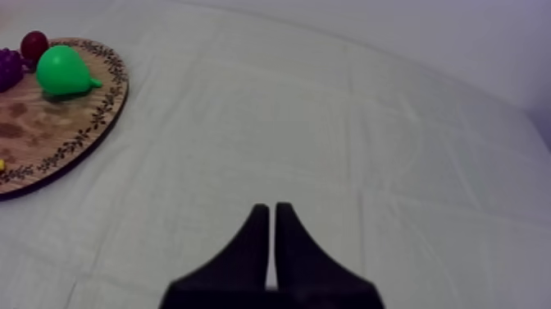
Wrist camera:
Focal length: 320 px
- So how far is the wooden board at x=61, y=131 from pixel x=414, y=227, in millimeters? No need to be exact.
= 431
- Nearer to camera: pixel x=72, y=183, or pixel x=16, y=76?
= pixel x=72, y=183
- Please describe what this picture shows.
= The picture shows a dark two-fingered gripper above a surface covered with a white cloth, with a round, brown, patterned-rim board holding colourful objects partly visible at the upper left.
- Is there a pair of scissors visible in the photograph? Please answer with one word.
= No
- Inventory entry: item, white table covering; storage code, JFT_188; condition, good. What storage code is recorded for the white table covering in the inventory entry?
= The recorded storage code is JFT_188.
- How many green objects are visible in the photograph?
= There is one green object visible.
